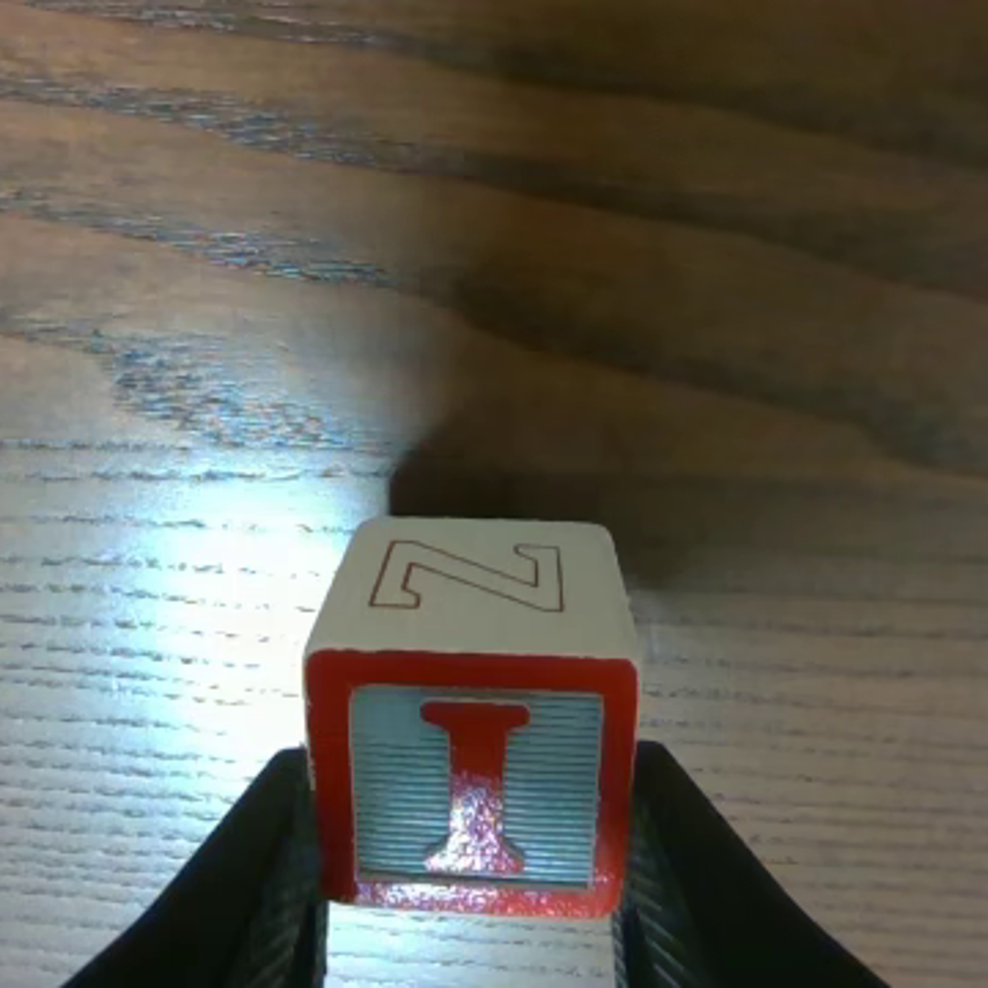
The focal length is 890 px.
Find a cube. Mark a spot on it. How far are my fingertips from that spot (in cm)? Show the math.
Where the fingertips would meet: at (453, 816), depth ≈ 9.5 cm
Cube: at (473, 649), depth ≈ 7.7 cm
Ahead = object depth − fingertip depth = 7.7 − 9.5 = -1.8 cm
Right of the fingertips ≈ 0.2 cm
Down from the fingertips ≈ -2.1 cm
Total distance = √(ahead² + right² + down²) = √((-1.8)² + 0.2² + (-2.1)²) = 2.8 cm
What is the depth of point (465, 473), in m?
0.11
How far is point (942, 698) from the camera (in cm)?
11.9
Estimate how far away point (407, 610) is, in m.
0.08
